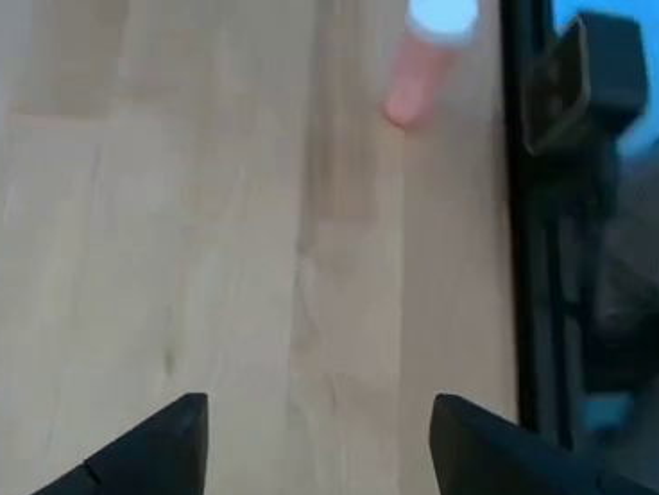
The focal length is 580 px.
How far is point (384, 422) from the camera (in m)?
0.237
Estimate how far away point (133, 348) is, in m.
0.242
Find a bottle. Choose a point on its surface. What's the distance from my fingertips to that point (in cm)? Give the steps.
Where the fingertips would meet: pixel (320, 429), depth ≈ 11.0 cm
Bottle: pixel (437, 38), depth ≈ 22.0 cm
Forward = object depth − fingertip depth = 22.0 − 11.0 = 11.0 cm
Right of the fingertips ≈ 5.5 cm
Down from the fingertips ≈ -13.0 cm
Straight-line distance = √(forward² + right² + down²) = √(11.0² + 5.5² + (-13.0)²) = 17.9 cm
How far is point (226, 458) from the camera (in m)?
0.231
